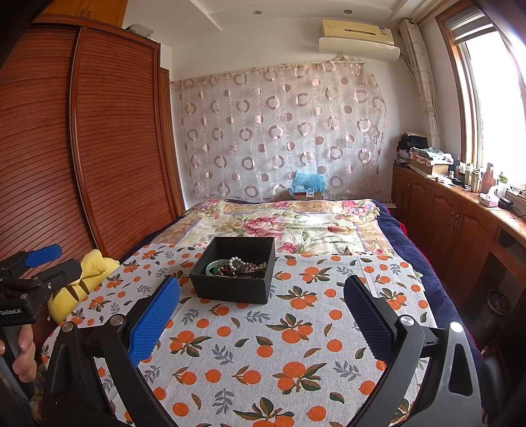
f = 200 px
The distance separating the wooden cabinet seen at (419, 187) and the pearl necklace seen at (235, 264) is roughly 1745 millimetres.
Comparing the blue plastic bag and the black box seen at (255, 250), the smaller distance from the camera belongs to the black box.
